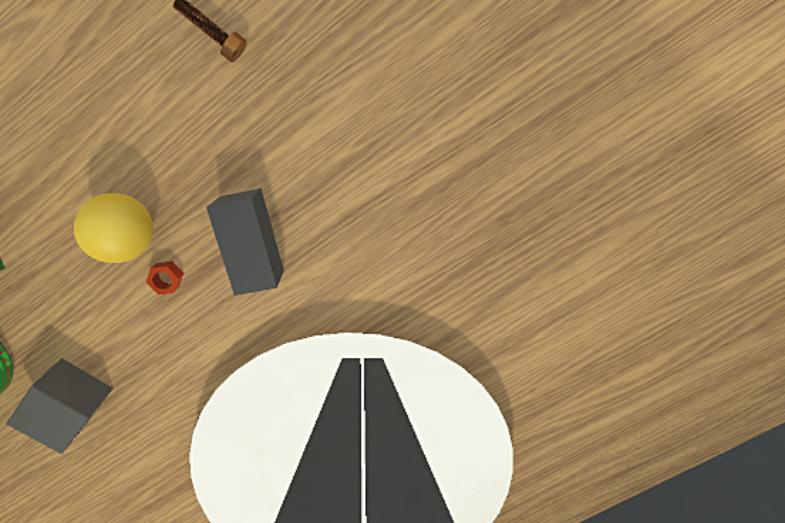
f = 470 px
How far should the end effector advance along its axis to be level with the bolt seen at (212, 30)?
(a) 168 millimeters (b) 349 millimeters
(a)
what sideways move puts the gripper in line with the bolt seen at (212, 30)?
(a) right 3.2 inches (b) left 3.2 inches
(b)
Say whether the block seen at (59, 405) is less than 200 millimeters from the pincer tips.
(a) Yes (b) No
(b)
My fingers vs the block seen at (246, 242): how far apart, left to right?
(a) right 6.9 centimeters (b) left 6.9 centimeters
(b)
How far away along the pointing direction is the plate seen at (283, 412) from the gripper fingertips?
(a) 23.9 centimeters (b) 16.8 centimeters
(b)
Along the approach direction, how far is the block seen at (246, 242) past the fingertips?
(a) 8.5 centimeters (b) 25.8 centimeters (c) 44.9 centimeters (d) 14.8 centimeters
(d)
